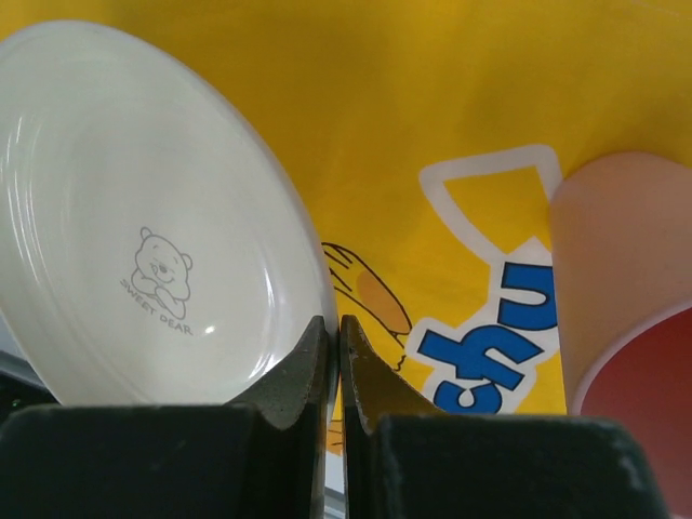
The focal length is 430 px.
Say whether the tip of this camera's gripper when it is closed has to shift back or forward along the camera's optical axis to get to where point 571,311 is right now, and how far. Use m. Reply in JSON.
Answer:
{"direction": "back", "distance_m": 0.020}

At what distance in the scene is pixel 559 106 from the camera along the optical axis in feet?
0.609

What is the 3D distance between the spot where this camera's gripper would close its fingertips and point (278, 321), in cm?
3.0

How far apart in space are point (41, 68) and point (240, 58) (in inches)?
3.46

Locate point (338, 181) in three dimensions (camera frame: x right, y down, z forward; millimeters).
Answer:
(-4, -44, 229)

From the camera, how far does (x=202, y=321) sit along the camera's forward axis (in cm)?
18.5

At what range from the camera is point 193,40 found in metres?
0.209

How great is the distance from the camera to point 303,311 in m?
0.160

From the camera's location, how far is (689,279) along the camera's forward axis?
9.3 centimetres

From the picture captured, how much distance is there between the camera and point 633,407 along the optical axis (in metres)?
0.143

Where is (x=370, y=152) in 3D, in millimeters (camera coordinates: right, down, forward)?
(12, -56, 217)

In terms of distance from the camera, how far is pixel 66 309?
20.4 cm

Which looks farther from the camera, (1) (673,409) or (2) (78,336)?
(2) (78,336)

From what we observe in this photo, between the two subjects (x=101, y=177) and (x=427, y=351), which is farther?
(x=427, y=351)

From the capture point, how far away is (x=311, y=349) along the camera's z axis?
0.352ft

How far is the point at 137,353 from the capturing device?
0.661 feet

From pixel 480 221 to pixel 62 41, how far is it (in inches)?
7.53

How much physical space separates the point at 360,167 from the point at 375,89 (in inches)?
1.55

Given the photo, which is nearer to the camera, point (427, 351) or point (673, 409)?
point (673, 409)

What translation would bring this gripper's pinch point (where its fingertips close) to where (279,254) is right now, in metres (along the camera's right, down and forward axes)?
(-0.021, -0.023, 0.007)

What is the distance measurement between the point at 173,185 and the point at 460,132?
13.1 centimetres

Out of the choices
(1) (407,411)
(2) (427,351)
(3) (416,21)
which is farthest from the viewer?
(2) (427,351)

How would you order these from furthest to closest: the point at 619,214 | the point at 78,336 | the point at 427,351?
1. the point at 427,351
2. the point at 78,336
3. the point at 619,214

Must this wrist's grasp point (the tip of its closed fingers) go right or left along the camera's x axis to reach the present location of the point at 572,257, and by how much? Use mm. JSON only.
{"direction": "right", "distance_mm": 83}

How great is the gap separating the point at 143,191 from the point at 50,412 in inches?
5.96

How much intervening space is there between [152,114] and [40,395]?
413 millimetres

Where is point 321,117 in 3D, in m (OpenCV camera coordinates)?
(-0.012, -0.074, 0.214)
